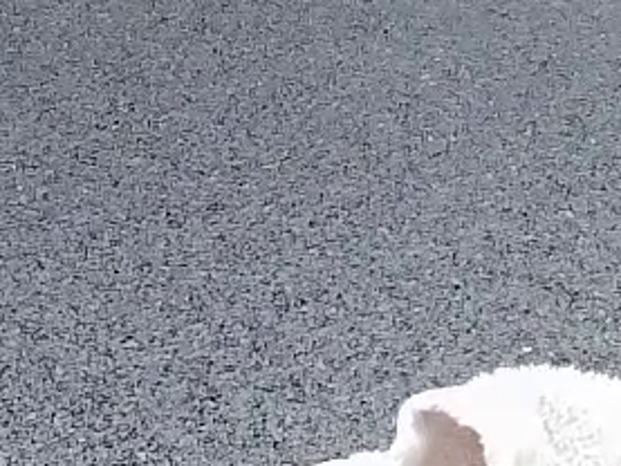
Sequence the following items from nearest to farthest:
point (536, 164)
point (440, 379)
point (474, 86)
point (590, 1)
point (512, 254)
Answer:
1. point (440, 379)
2. point (512, 254)
3. point (536, 164)
4. point (474, 86)
5. point (590, 1)

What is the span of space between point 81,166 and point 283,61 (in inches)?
3.31

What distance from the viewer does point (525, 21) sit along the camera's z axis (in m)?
0.447

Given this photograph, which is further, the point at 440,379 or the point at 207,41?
the point at 207,41

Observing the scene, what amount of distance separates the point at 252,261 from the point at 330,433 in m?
0.063

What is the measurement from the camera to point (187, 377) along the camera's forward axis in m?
0.329

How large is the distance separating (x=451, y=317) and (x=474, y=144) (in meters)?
0.073

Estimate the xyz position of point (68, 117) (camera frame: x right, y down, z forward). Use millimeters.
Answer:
(-79, -37, 397)

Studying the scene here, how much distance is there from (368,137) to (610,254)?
0.285ft

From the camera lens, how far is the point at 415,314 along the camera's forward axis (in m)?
0.349

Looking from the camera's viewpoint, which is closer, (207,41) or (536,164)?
(536,164)

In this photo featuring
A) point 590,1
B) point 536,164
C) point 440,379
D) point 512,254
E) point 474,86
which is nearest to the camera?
point 440,379

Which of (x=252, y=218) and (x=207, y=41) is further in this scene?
(x=207, y=41)

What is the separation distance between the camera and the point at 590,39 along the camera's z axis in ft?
1.449

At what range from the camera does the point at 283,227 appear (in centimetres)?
36.9

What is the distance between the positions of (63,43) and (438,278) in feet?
0.527

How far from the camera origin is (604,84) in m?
0.424

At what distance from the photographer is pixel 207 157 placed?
388 millimetres

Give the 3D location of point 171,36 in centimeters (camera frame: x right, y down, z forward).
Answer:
(-4.9, -6.8, 42.8)

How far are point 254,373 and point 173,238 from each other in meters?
0.055

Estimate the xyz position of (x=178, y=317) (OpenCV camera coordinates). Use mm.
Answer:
(-37, 24, 343)

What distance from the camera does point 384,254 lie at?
364mm

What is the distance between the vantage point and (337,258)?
362 millimetres
